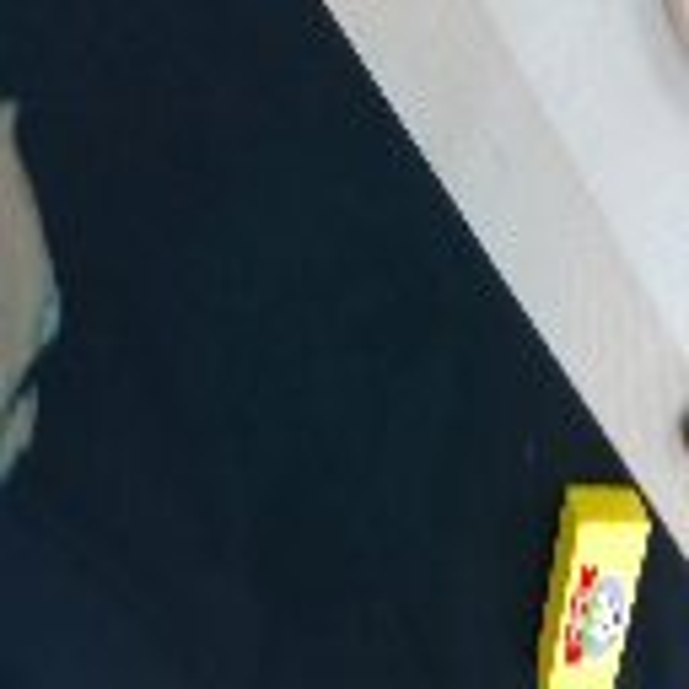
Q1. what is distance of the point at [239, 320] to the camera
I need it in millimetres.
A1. 281

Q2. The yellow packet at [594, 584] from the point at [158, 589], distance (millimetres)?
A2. 211

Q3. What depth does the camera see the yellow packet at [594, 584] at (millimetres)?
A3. 314

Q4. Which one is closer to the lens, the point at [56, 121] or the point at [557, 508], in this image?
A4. point at [56, 121]

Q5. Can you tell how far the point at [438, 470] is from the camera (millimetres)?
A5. 311

